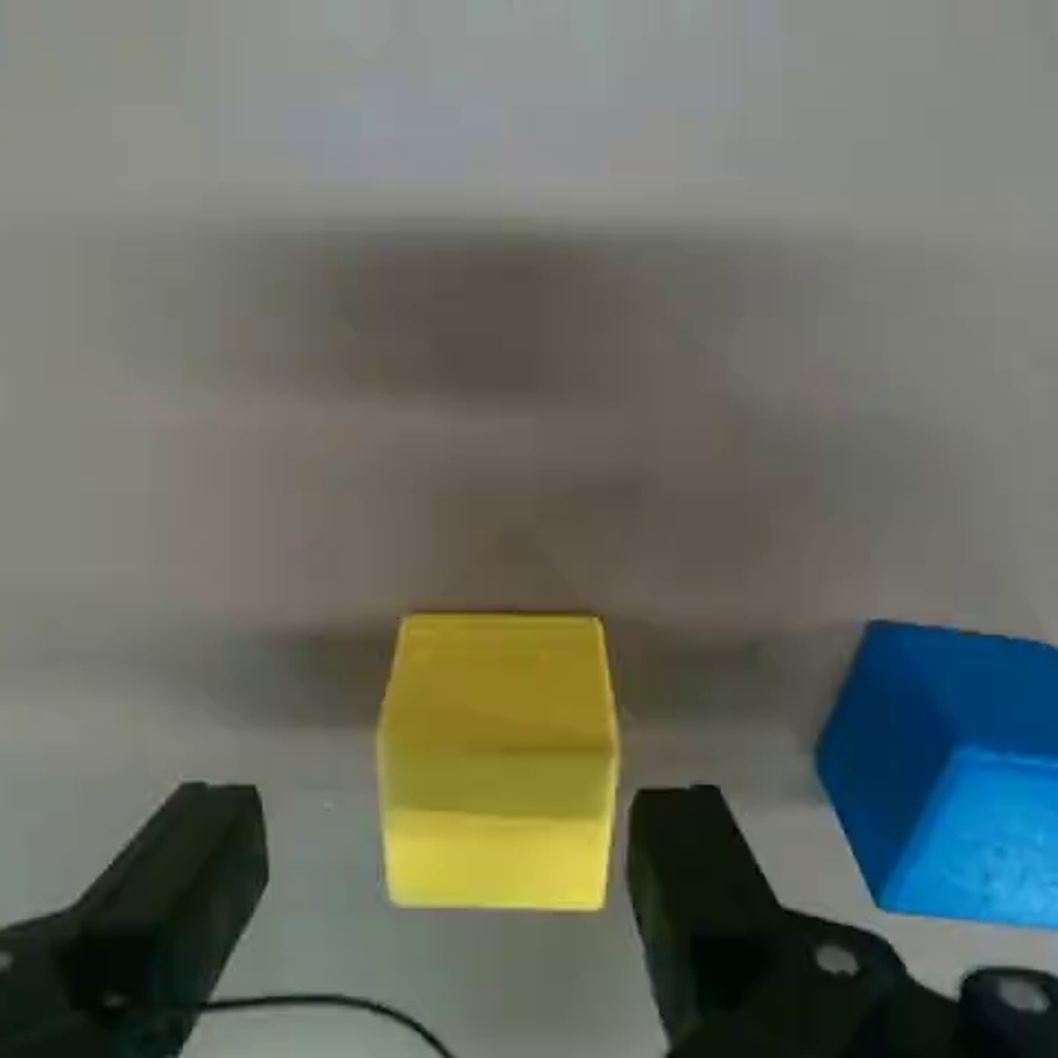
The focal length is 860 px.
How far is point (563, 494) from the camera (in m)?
0.198
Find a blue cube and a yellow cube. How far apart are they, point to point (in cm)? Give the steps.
Blue cube: pixel (984, 772), depth ≈ 16.9 cm
Yellow cube: pixel (501, 759), depth ≈ 16.5 cm
Gap across the image ≈ 9.6 cm
Depth gap = 16.9 − 16.5 = 0.4 cm
Total distance = √(gap across the image² + depth gap²) = √(9.6² + 0.4²) = 9.6 cm
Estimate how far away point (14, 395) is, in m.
0.188
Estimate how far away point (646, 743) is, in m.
0.231
